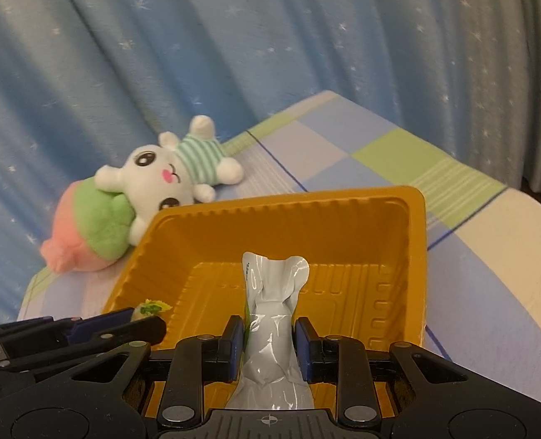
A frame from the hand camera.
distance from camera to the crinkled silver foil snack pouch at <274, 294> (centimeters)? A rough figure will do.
Approx. 15cm
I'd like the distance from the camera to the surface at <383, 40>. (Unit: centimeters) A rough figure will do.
Approx. 64cm
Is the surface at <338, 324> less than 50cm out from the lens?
Yes
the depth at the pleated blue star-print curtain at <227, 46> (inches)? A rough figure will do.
Approx. 21in
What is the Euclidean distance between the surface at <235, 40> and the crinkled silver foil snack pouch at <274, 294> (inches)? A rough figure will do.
Approx. 21in
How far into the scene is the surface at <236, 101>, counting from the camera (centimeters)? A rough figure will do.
Approx. 62cm
